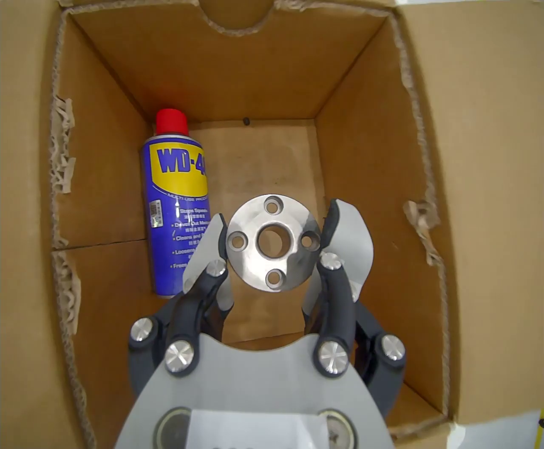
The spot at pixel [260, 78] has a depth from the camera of 7.6 inches.
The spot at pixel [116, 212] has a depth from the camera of 6.2 inches.
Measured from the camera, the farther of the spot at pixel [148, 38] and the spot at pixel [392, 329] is the spot at pixel [392, 329].
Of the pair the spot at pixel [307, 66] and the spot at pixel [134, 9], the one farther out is the spot at pixel [307, 66].
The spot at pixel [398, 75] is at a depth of 5.4 inches.
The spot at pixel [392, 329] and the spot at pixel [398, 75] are 8.1 inches apart.
